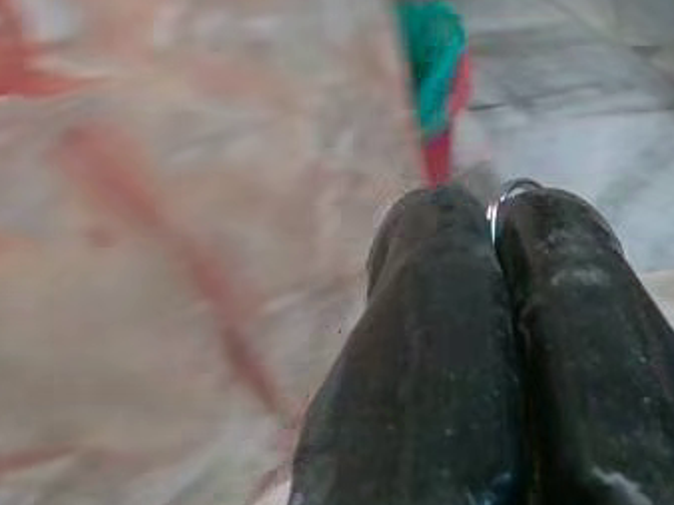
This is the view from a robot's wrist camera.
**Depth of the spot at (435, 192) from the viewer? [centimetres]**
9.1 centimetres

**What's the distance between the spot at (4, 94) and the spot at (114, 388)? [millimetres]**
188 millimetres

